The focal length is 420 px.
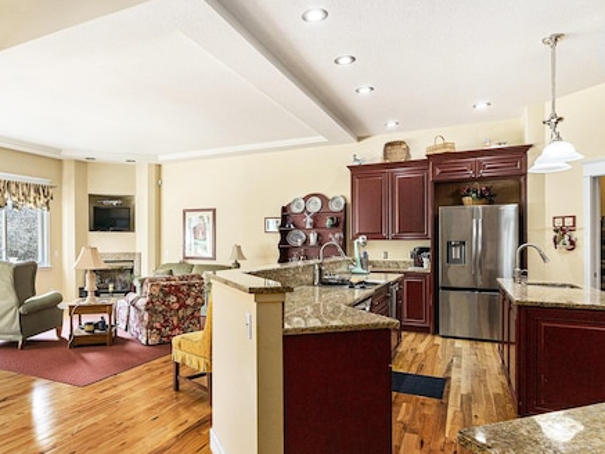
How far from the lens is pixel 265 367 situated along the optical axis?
1.75m

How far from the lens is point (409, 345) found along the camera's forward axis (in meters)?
5.17

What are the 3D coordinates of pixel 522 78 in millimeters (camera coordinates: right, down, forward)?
(2105, -1439, 4475)

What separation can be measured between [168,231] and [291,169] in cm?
285

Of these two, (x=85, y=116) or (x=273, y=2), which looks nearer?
(x=273, y=2)

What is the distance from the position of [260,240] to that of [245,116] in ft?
7.96

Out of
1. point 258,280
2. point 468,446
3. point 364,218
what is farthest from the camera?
point 364,218

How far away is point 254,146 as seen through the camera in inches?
279

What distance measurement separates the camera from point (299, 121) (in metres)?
5.59

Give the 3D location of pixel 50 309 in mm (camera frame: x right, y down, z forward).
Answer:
(-3177, 1034, 4878)

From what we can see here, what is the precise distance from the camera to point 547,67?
4238 mm

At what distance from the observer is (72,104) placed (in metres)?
4.77

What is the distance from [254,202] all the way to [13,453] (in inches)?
215

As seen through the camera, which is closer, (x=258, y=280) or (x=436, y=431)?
(x=258, y=280)

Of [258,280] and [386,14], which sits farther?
[386,14]

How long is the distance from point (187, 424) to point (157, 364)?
4.74ft

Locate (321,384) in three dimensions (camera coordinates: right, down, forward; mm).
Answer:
(79, 714, 1894)

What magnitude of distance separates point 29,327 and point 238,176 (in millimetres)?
4173

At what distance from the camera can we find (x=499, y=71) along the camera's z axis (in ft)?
14.0

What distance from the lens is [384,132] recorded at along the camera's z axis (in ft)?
21.1

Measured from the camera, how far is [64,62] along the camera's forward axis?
3.40 metres

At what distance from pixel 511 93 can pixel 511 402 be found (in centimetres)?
323

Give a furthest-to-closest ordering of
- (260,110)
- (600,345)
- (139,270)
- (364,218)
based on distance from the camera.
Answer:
(139,270), (364,218), (260,110), (600,345)
